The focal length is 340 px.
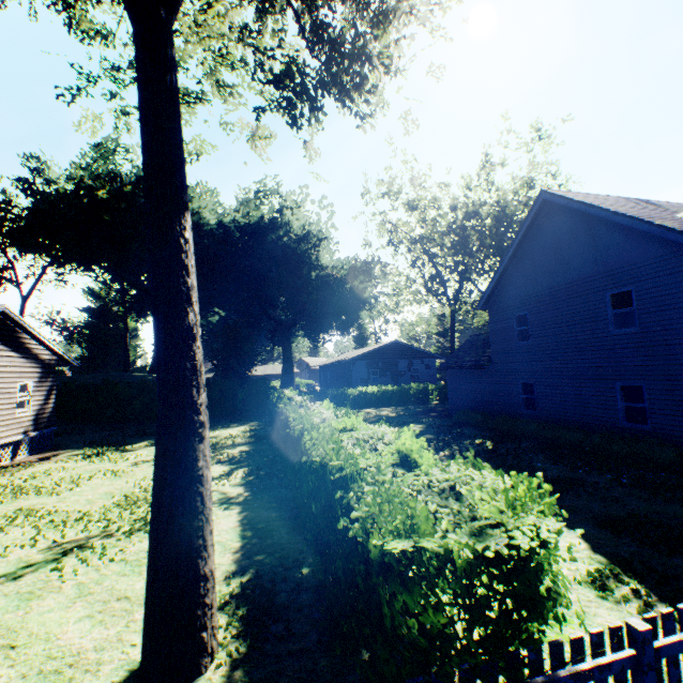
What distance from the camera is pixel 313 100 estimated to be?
7.16 meters

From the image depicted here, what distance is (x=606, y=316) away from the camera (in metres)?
13.4

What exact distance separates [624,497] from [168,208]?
1163 centimetres

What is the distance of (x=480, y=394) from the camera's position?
69.3 ft

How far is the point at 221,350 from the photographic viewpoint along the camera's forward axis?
30.0m

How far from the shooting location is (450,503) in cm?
295

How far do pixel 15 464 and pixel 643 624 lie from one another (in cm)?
2075

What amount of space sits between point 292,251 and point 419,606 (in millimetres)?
37808

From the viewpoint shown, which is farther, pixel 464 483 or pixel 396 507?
pixel 464 483

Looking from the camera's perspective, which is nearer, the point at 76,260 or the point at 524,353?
the point at 524,353

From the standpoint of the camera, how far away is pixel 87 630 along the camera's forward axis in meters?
4.73

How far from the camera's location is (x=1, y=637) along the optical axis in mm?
4655

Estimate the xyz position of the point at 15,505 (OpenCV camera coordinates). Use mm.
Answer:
(-9254, 4667, 9710)

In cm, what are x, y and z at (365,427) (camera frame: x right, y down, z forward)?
(49, 177, 700)

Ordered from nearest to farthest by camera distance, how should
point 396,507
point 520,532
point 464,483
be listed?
point 520,532, point 396,507, point 464,483

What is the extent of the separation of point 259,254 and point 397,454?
38475 millimetres

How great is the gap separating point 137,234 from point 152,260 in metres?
43.6

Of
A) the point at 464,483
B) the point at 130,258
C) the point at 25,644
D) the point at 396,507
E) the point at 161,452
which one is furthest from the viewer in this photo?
the point at 130,258

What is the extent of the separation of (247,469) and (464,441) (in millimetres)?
9577

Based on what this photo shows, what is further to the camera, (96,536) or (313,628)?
(96,536)

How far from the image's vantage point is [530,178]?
33208 millimetres

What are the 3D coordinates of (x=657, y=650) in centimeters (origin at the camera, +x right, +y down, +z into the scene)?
(255, 249, 277)

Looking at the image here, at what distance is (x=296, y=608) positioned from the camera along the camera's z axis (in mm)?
4993
